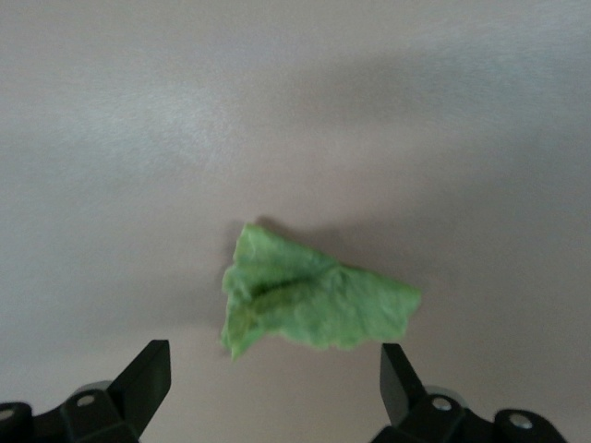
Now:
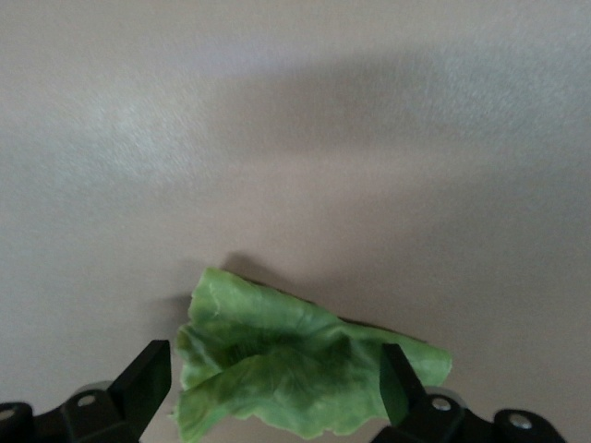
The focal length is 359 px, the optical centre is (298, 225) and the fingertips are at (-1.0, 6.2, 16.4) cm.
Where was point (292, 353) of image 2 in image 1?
[305, 286]
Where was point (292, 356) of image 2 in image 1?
[305, 288]
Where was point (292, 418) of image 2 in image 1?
[306, 334]
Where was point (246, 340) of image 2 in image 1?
[273, 279]
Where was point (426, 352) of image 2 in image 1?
[401, 288]
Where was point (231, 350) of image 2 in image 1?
[263, 286]
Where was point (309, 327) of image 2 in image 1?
[318, 266]
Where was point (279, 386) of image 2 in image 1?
[297, 310]
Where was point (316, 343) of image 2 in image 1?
[323, 279]
